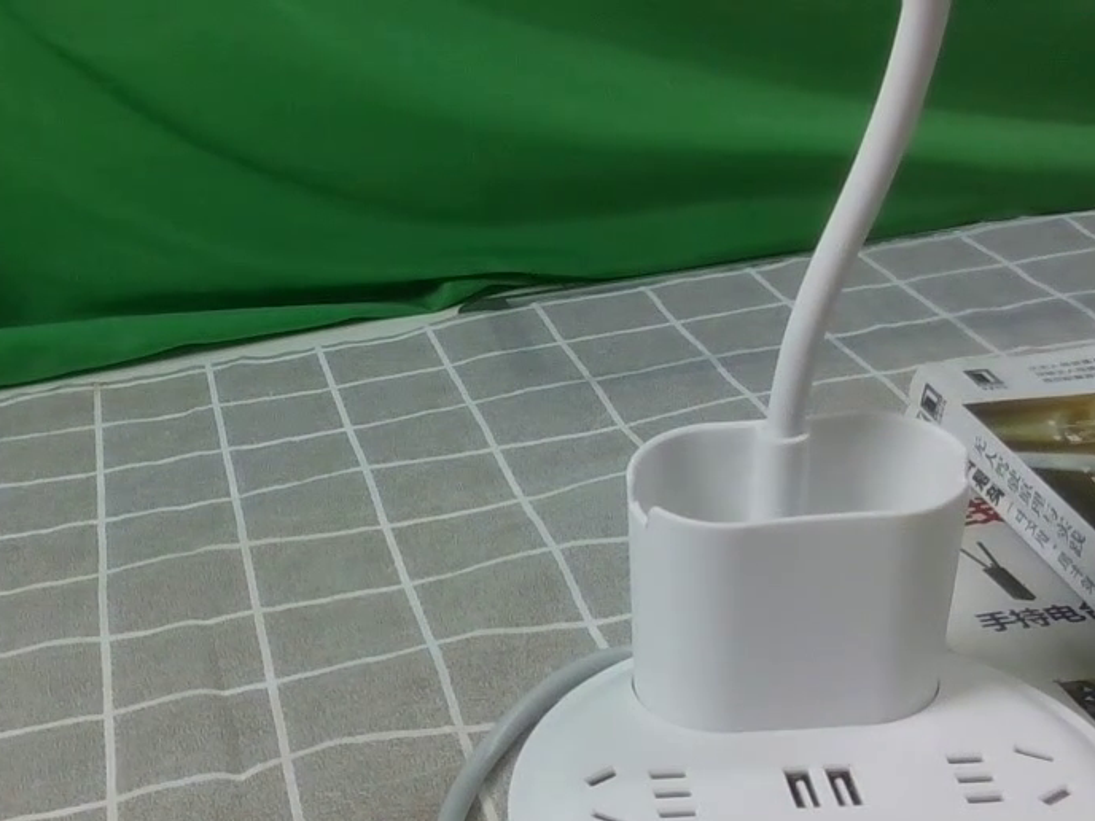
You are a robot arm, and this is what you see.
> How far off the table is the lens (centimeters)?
23.8 centimetres.
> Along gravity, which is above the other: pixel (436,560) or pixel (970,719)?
Pixel (970,719).
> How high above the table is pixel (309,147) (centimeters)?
7.2 centimetres.
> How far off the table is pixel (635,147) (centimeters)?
5.5 centimetres.
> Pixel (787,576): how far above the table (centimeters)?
6.8 centimetres.
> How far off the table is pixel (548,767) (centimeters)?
2.6 centimetres.
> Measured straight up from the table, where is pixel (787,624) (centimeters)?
5.6 centimetres.
